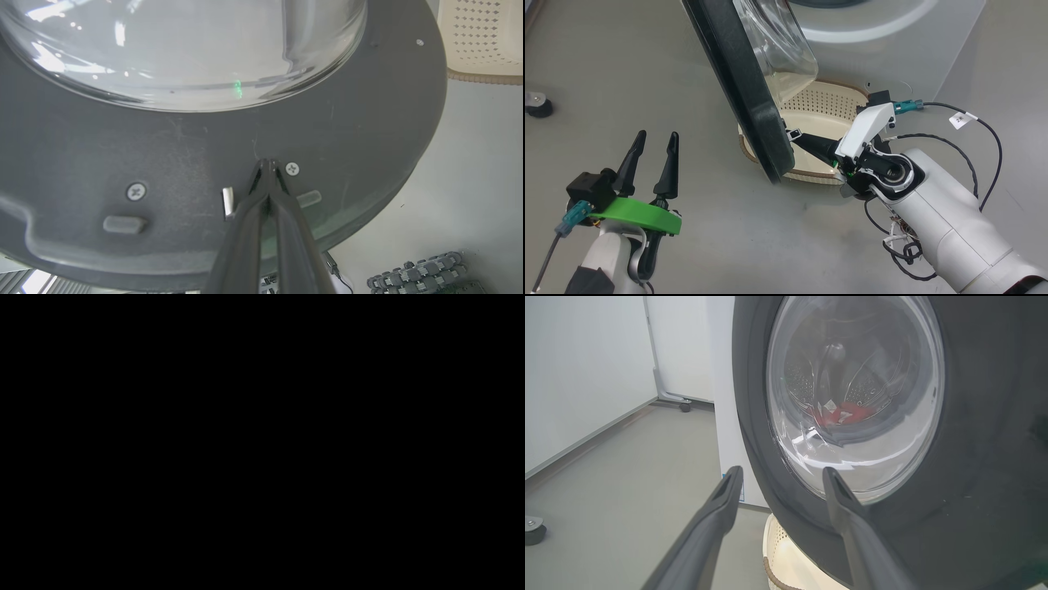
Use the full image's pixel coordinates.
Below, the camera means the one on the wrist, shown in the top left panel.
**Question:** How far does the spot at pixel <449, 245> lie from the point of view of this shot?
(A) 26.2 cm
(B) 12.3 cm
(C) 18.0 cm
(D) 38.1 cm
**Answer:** D

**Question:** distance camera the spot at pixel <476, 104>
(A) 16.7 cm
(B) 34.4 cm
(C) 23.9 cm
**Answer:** B

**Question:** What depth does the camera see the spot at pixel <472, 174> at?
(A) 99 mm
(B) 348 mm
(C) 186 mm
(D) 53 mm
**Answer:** B

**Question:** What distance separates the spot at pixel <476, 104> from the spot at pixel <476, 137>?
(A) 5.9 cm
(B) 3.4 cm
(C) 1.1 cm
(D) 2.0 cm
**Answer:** A

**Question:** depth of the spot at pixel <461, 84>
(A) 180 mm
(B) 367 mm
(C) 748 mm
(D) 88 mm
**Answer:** B

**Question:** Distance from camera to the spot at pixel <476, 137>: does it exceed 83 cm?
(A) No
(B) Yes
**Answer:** A

